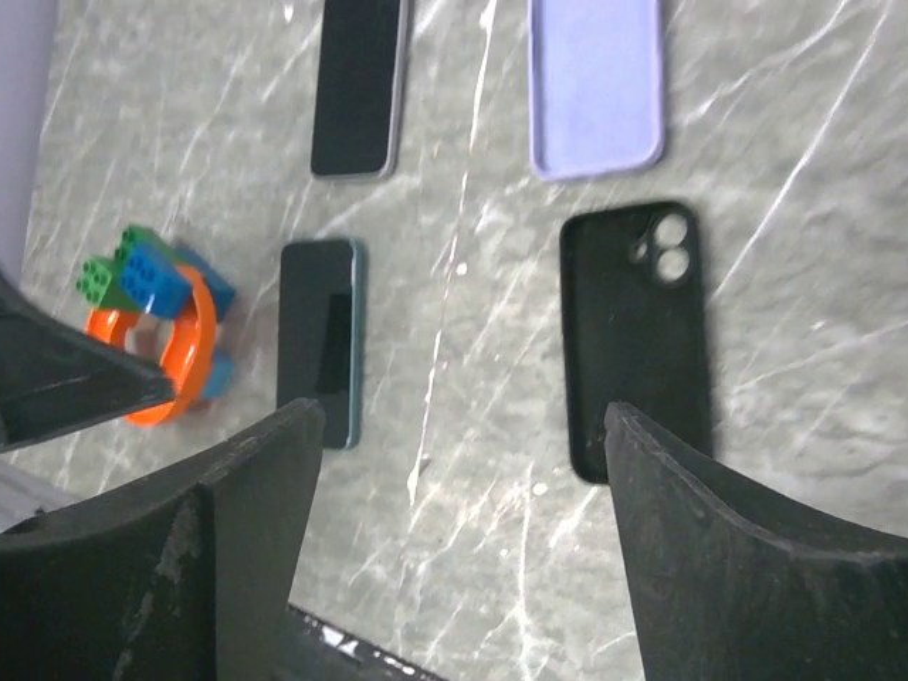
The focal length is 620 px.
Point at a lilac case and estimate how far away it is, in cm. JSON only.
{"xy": [595, 36], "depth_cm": 35.6}
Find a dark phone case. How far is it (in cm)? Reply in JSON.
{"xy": [633, 318], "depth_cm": 34.0}
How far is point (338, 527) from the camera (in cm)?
42.6
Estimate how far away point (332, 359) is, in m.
0.429
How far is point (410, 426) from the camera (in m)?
0.402
